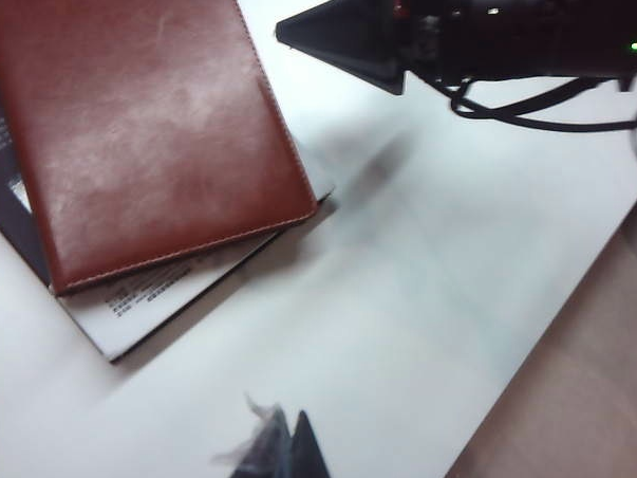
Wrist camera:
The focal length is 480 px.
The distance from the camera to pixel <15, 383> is 0.261 meters.
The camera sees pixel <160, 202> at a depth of 0.266 meters.
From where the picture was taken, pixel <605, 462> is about 1.217 meters away.
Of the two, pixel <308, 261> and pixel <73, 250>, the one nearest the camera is pixel <73, 250>.
